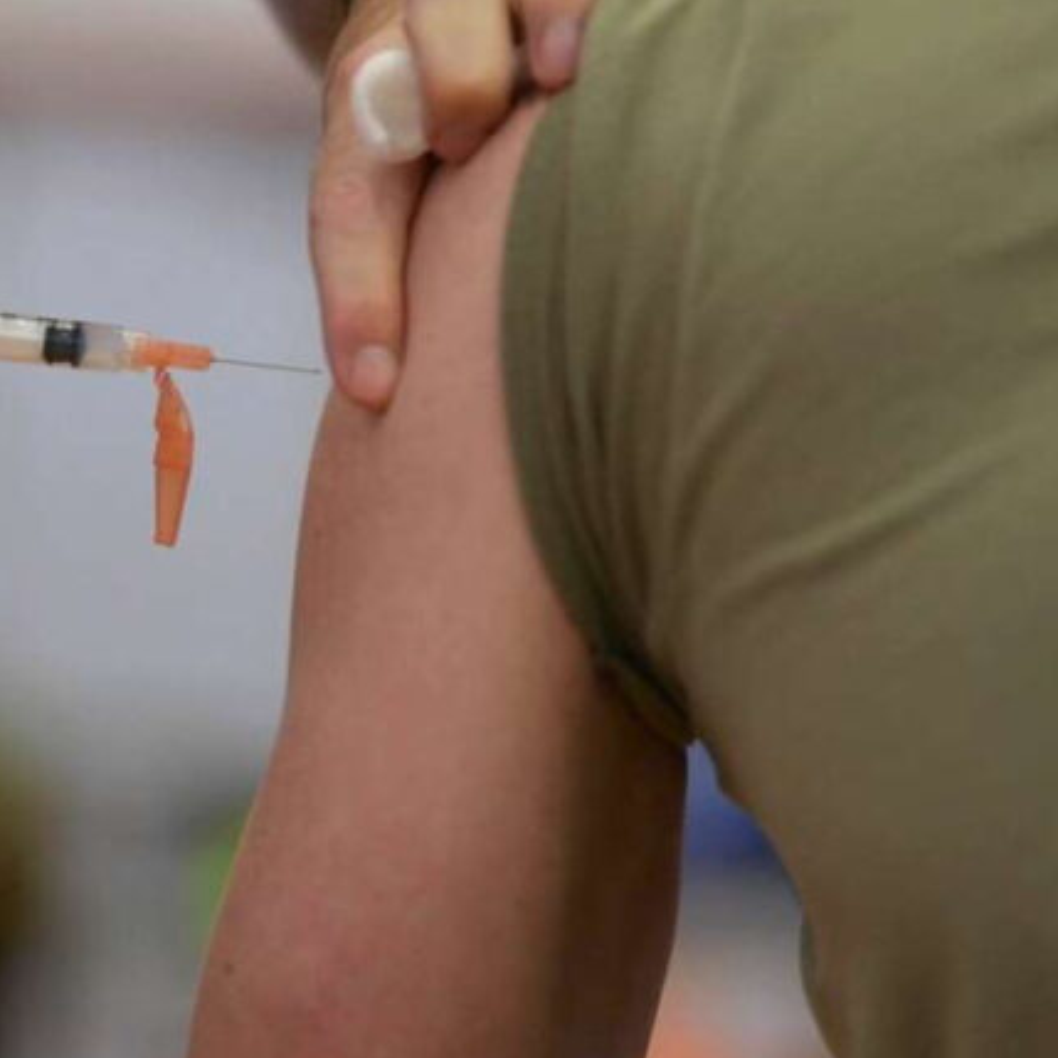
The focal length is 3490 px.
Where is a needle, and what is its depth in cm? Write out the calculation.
Location: (270, 366)
Opposite edges: (218, 361), (319, 371)
Size in pixels = √((319 - 218)² + (371 - 361)²) = 101 px
Real size ≈ 2.2 cm
Distance from the camera = focal length × real size / size in pixels = 3490 × 2.2 / 101 = 76.0 cm
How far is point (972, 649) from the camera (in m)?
0.555
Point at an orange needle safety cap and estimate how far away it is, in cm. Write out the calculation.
Location: (171, 457)
Opposite edges: (168, 546), (171, 376)
Size in pixels = √((171 - 168)² + (546 - 376)²) = 170 px
Real size ≈ 3.3 cm
Distance from the camera = focal length × real size / size in pixels = 3490 × 3.3 / 170 = 67.7 cm
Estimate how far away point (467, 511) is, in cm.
58.3
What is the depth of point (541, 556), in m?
0.579
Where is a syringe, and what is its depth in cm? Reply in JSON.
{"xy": [43, 341], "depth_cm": 68.2}
